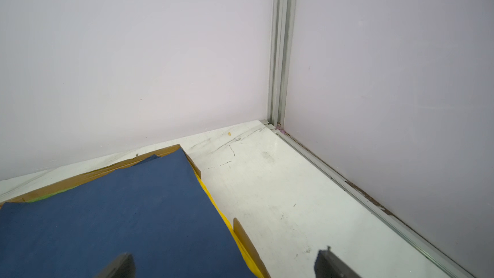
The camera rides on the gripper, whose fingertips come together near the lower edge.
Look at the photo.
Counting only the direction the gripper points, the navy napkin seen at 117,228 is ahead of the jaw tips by 6.8 cm.
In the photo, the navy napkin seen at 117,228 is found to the left of the gripper.
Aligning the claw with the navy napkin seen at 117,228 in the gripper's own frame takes 9.9 cm to the left and 5.2 cm down.
